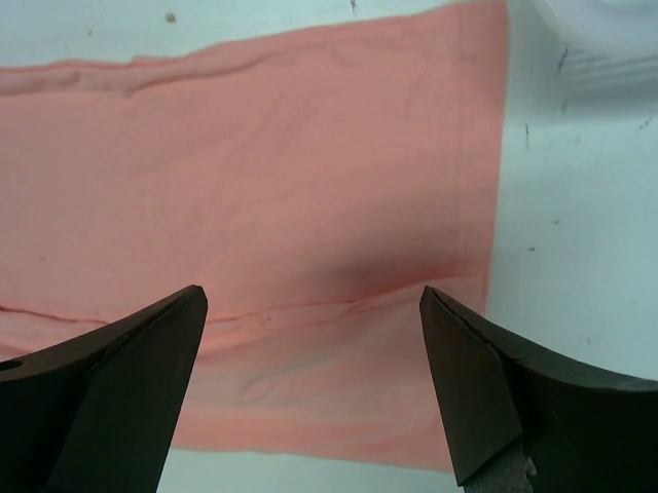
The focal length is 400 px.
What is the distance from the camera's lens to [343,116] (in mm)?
247

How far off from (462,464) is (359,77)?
0.211m

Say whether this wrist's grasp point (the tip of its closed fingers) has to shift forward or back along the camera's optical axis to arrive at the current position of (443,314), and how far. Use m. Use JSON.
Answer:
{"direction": "back", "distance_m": 0.026}

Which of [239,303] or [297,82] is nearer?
[297,82]

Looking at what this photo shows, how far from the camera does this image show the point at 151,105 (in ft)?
0.851

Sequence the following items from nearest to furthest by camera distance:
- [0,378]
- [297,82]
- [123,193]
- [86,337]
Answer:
[0,378] < [86,337] < [297,82] < [123,193]

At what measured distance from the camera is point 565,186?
0.791 feet

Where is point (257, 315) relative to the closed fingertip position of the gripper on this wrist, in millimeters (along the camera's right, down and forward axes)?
(-44, 28, 134)

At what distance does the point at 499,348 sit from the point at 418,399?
0.703 ft

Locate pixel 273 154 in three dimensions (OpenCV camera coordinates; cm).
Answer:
(-3.5, -6.3, 25.8)

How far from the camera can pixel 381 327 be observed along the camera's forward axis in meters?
0.276

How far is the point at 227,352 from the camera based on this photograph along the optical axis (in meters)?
0.294

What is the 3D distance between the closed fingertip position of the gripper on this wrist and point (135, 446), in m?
0.073

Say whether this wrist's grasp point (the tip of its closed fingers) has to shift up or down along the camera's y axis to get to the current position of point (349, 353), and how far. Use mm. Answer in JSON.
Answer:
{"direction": "down", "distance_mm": 55}

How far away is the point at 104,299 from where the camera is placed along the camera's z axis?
0.973ft

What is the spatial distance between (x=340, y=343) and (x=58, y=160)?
234 mm

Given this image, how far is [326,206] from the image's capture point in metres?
0.261

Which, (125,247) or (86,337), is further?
(125,247)

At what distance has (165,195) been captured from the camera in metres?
0.272

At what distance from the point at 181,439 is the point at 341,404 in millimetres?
134

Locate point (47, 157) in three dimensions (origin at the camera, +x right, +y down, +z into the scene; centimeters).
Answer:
(-19.5, -6.6, 27.6)

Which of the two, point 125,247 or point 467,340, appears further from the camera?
point 125,247

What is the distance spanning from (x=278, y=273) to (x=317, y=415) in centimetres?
11.2

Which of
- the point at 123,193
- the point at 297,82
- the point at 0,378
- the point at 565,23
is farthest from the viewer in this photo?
the point at 123,193

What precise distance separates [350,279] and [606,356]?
6.94 inches

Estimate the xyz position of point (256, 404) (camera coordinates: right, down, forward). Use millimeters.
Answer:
(-55, 114, 302)

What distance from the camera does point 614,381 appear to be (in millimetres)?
69
